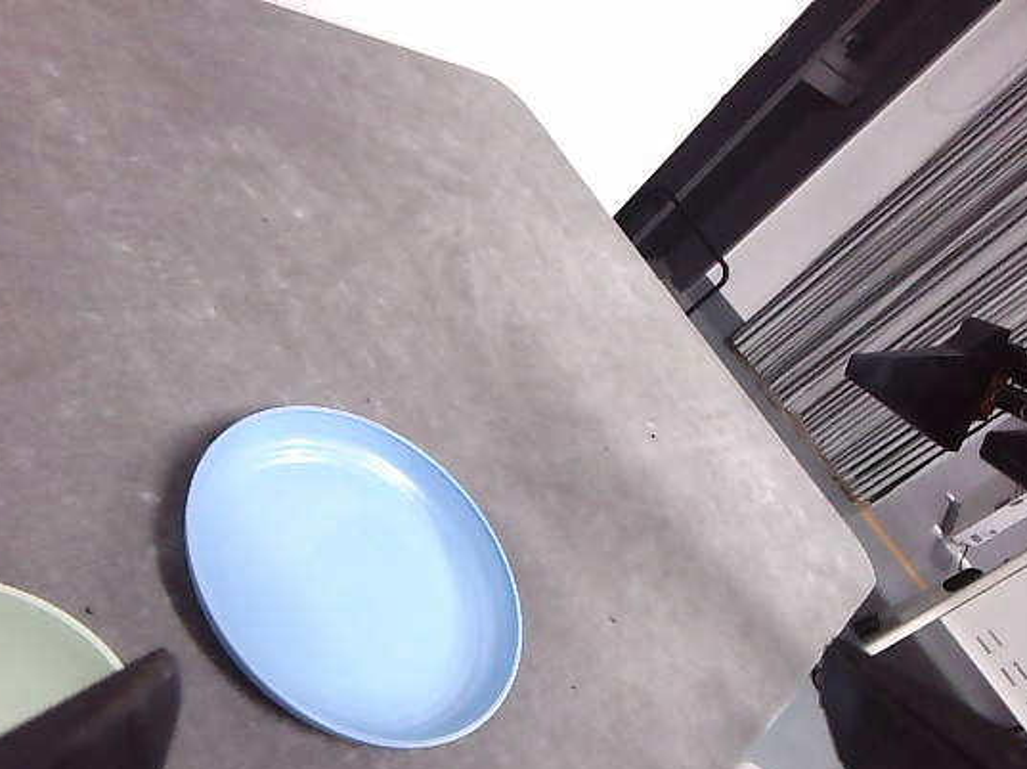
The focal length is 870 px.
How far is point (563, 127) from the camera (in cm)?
130.1
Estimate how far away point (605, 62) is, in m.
1.236
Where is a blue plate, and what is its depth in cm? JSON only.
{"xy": [350, 574], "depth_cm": 46.2}
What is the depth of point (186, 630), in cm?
38.6
